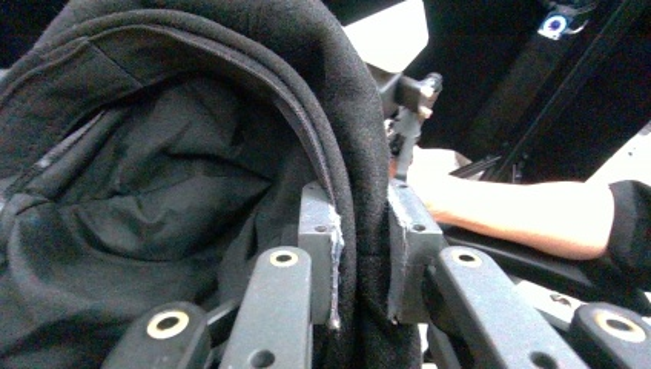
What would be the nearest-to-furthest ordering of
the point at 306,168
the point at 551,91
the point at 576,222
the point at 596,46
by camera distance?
1. the point at 306,168
2. the point at 576,222
3. the point at 596,46
4. the point at 551,91

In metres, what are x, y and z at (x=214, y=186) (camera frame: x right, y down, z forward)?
(-0.056, 0.001, 0.168)

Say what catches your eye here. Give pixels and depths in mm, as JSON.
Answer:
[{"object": "cap", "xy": [152, 154], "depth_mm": 162}]

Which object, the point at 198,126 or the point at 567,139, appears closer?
the point at 198,126

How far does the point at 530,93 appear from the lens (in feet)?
3.860

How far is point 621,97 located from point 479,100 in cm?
43.2

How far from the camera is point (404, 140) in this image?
0.738 ft

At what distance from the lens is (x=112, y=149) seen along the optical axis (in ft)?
0.529

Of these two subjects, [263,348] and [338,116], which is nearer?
[263,348]

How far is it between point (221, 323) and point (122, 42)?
98mm

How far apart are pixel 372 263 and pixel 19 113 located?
0.144m

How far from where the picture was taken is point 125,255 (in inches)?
6.45

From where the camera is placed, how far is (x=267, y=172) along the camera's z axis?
17.0 centimetres

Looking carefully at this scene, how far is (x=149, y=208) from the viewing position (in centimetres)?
16.5

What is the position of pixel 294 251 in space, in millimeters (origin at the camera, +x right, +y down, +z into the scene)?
(-7, 14, 72)

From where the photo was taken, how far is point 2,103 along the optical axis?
0.403 ft

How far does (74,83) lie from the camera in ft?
0.410

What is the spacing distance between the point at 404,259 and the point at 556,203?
0.345m
